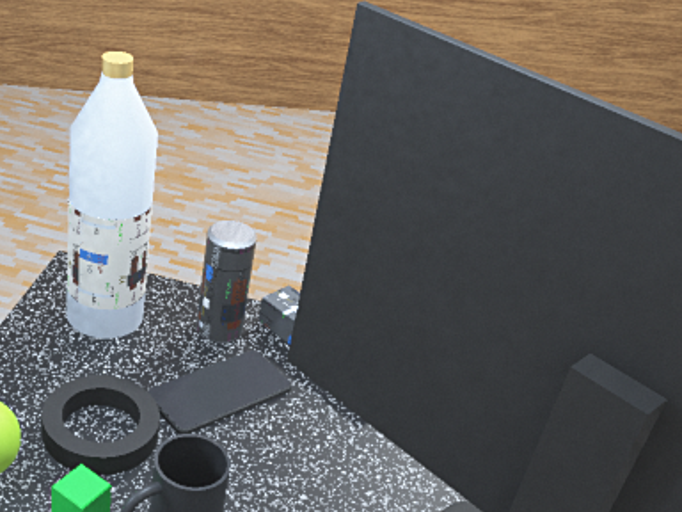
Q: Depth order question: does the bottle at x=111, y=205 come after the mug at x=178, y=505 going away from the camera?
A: yep
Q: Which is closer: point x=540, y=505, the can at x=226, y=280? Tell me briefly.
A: Point x=540, y=505 sits closer.
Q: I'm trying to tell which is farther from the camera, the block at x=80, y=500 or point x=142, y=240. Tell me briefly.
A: It's point x=142, y=240.
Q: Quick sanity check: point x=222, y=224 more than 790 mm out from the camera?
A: yep
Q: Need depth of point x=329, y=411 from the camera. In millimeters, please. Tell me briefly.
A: Point x=329, y=411 sits about 989 mm away.
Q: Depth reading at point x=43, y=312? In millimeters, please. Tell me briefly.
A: Around 1032 mm.
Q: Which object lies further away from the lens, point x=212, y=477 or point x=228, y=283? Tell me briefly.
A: It would be point x=228, y=283.
